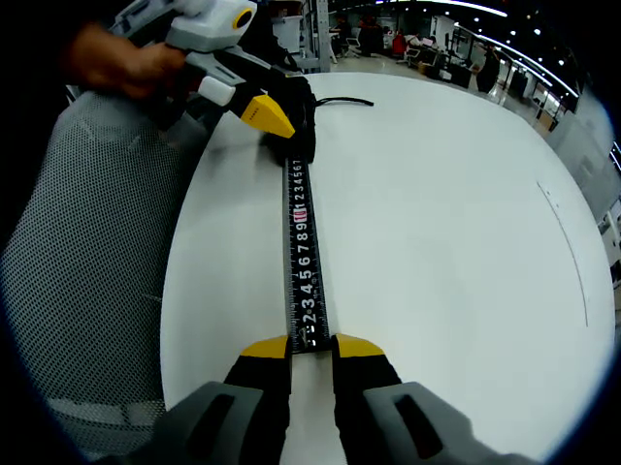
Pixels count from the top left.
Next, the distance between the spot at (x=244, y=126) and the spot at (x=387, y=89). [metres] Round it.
0.32 metres.
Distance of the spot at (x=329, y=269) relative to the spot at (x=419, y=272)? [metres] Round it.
0.07 metres.
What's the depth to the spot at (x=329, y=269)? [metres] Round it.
0.15 metres.
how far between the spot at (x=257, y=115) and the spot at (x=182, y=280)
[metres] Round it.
0.16 metres.
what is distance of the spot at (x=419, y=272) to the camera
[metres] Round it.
0.14 metres.
